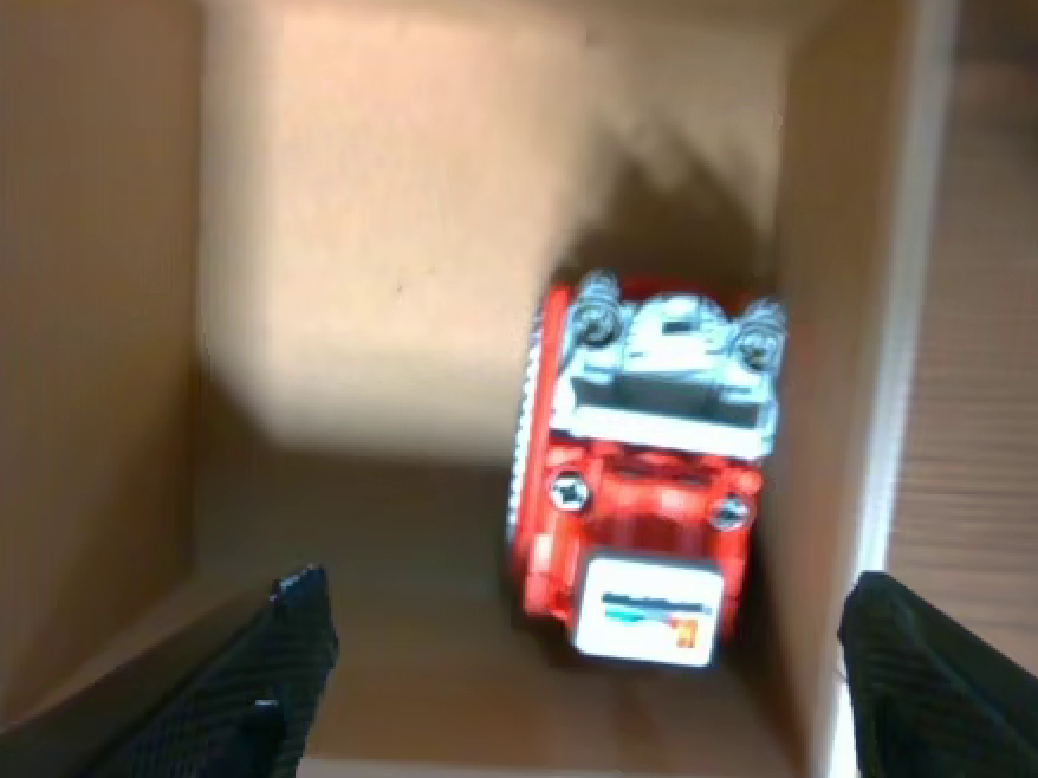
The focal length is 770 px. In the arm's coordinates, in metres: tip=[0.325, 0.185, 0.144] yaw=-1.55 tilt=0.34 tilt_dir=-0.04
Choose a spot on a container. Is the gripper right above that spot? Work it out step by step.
Container: pixel (289, 135)
Spot straight below the gripper: (572, 451)
Gap right in the picture ≈ -0.087 m
Gap up in the picture ≈ 0.088 m
Picture right, in the arm's axes = (cos(yaw), sin(yaw)) = (cos(-1.55), sin(-1.55)) = (0.021, -1.000)
Picture up, in the arm's axes = (-sin(yaw), cos(yaw)) = (1.000, 0.021)
Move = gap right · picture right + gap up · picture up = -0.087 · (0.021, -1.000) + 0.088 · (1.000, 0.021) = (0.086, 0.089) m
New position = tip + move = (0.325, 0.185) + (0.086, 0.089) = (0.411, 0.274) m
Distance to move = √(0.086² + 0.089²) = 0.124 m
Lined up (within 0.02 m)? 0.124 ≥ 0.02, so no
